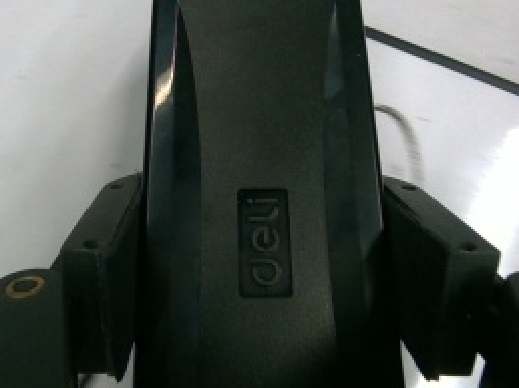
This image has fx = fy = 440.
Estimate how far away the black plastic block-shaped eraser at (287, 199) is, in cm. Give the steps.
Real span ≈ 4.2 cm
Edges: (145, 199), (379, 199)
Apparent span = 379 - 145 = 234 px
Depth = focal length × real span / apparent span = 440 × 4.2 / 234 = 7.9 cm
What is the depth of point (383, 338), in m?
0.072
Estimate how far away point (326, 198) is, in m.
0.079
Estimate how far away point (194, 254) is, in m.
0.076
